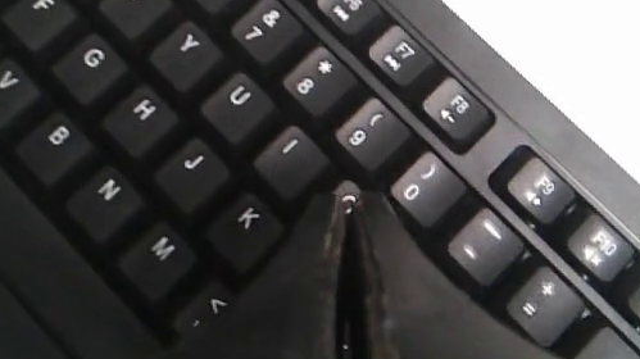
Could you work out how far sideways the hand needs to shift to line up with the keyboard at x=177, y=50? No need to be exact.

41 millimetres left

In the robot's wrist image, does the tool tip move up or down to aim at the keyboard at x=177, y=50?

Up

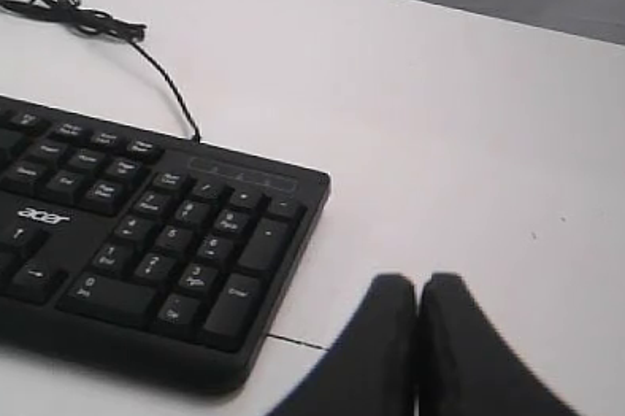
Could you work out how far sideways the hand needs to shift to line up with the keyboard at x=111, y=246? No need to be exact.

126 millimetres left

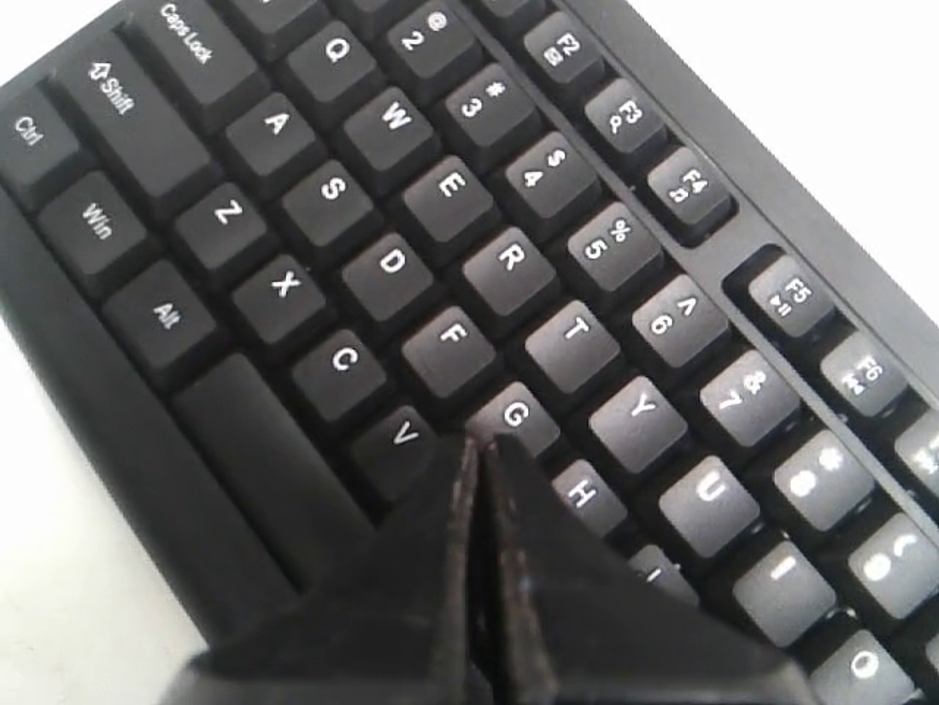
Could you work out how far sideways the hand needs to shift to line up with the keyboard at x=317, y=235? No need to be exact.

31 millimetres left

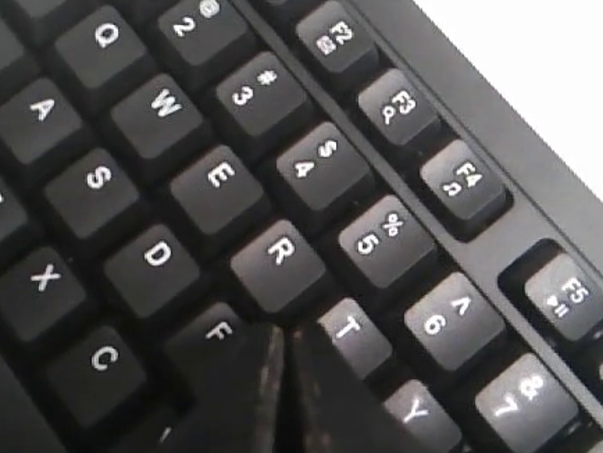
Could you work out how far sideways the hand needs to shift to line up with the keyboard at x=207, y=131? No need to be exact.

15 millimetres left

